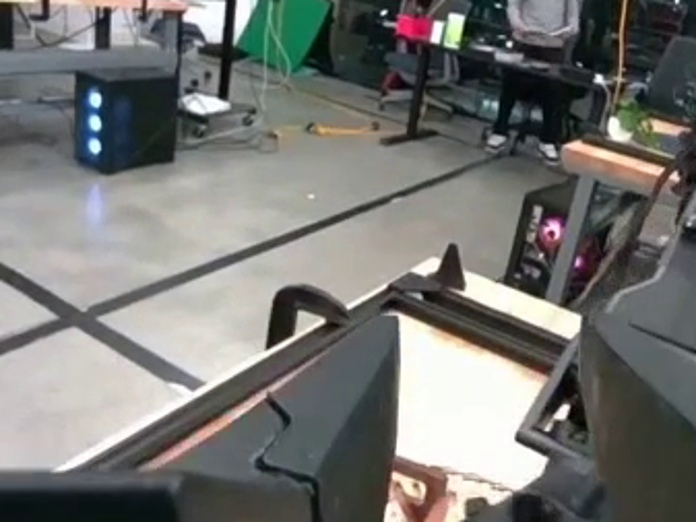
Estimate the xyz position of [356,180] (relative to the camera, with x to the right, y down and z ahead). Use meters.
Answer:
(0.059, -0.470, 3.908)

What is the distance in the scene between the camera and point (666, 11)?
4.144 m

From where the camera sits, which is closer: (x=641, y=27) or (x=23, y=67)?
(x=23, y=67)

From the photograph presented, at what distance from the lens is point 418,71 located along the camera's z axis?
4.877 m

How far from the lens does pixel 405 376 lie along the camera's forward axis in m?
0.747

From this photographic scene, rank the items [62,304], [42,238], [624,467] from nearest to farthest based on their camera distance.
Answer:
[624,467] → [62,304] → [42,238]

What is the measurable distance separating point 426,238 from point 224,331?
128.8 centimetres

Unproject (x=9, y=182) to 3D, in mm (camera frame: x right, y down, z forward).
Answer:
(-1486, -353, 3152)

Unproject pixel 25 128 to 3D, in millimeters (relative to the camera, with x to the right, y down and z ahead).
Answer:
(-1725, -721, 3823)

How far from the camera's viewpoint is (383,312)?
0.866 meters

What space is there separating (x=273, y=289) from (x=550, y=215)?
3.688ft

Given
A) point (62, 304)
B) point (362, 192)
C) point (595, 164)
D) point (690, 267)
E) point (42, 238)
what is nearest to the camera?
point (690, 267)

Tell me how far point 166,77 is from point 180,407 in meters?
3.150

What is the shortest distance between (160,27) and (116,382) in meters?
2.415

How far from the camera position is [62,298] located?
233.7 cm

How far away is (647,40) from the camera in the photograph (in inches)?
165.33

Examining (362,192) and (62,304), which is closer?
(62,304)

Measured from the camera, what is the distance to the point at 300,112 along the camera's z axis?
16.681 feet

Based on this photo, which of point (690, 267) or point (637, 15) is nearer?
point (690, 267)

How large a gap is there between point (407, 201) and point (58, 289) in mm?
1942

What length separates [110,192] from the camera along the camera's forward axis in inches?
126.14

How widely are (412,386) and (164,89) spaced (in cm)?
312.0

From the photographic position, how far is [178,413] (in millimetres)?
620
